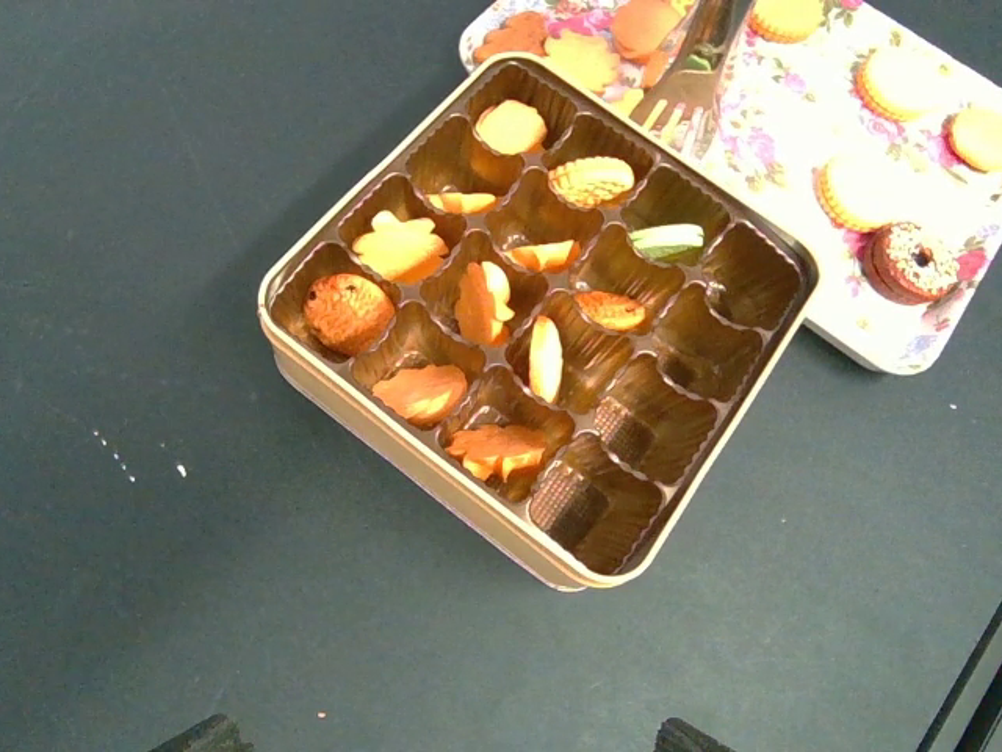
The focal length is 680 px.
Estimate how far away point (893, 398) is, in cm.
33.7
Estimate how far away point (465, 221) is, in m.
0.286
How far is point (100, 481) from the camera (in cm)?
28.7
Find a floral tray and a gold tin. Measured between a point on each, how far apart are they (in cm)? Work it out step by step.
Floral tray: pixel (796, 118), depth ≈ 38.6 cm
Gold tin: pixel (661, 383), depth ≈ 28.1 cm
Difference across the image ≈ 18.7 cm
Depth difference = 38.6 - 28.1 = 10.5 cm
Straight-line distance = sqrt(difference across the image^2 + depth difference^2) = sqrt(18.7^2 + 10.5^2) = 21.4 cm
